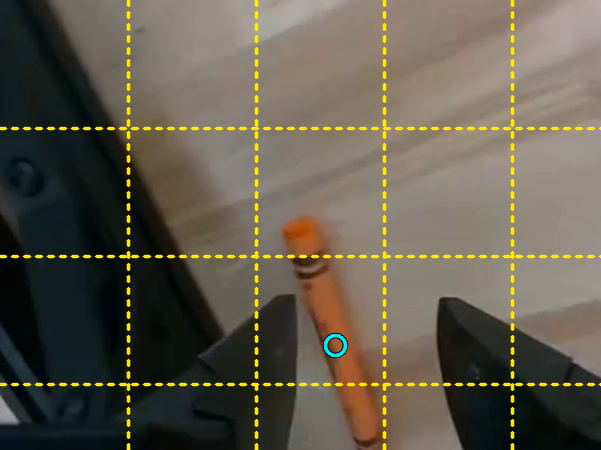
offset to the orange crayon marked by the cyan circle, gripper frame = left by 0.7 cm; down by 2.4 cm; forward by 2.7 cm
